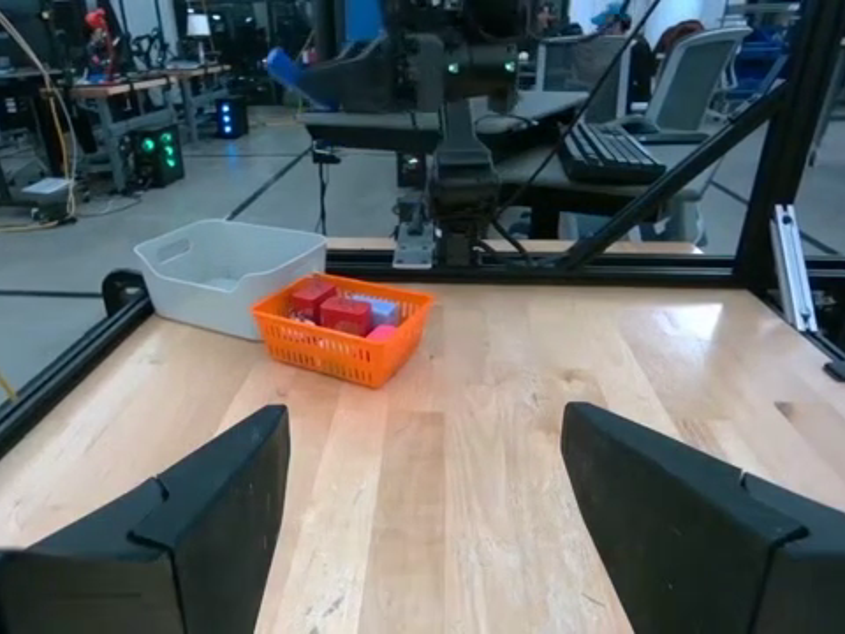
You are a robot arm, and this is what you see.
Still short of the basket @ [317, 349] after the jaws advance 90 centimetres straight ahead?
A: Yes
B: No
B
The basket @ [317, 349] sideways from the fingers: how far?
A: left: 6 centimetres
B: right: 6 centimetres
A
